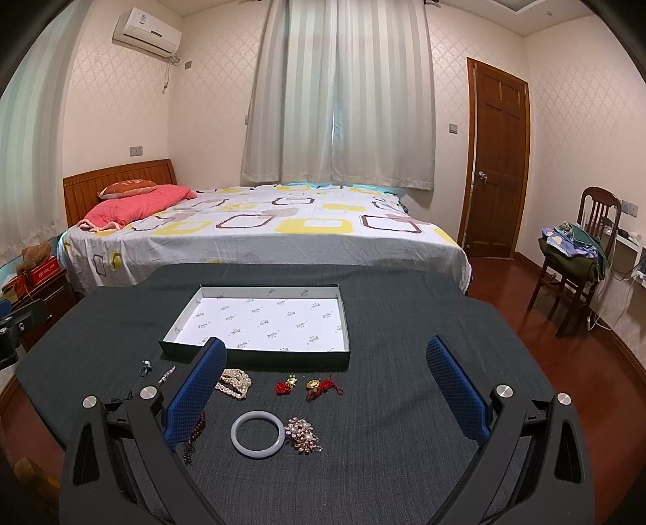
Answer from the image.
distance from camera to the surface at (160, 284): 0.61 m
the surface at (329, 169) distance to camera: 1.95 m
proximity winner the surface at (421, 135) vs the surface at (463, 438): the surface at (463, 438)
